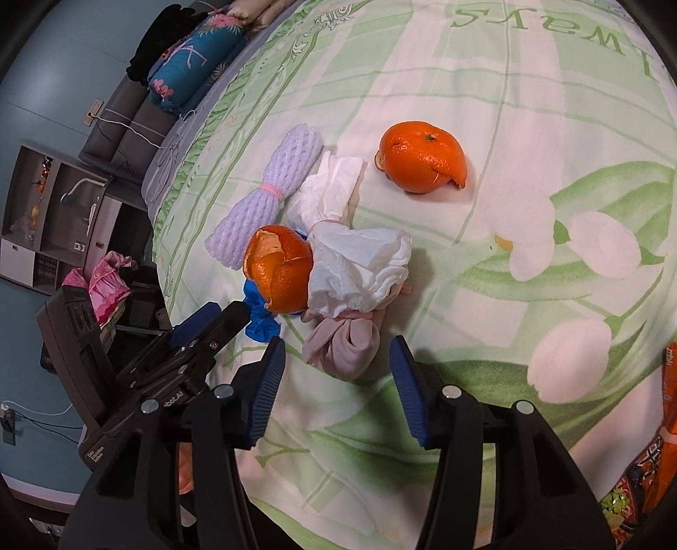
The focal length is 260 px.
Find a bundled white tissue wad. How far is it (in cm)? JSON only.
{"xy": [358, 266], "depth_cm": 13.3}
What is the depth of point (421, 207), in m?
0.162
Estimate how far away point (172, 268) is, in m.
0.424
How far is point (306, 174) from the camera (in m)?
0.229
